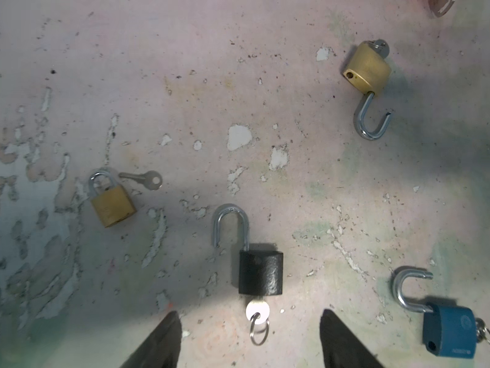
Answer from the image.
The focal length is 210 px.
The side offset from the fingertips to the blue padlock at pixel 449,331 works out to 16.4 cm to the right.
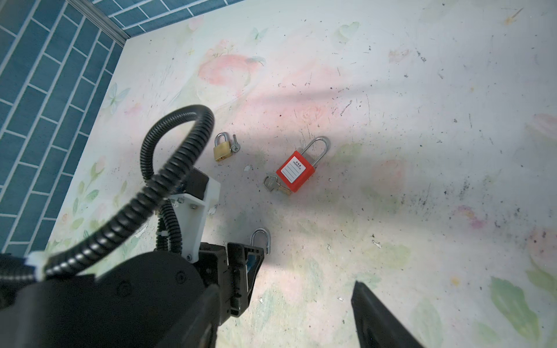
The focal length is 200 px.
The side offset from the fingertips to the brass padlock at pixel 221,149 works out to 11.1 cm to the left.
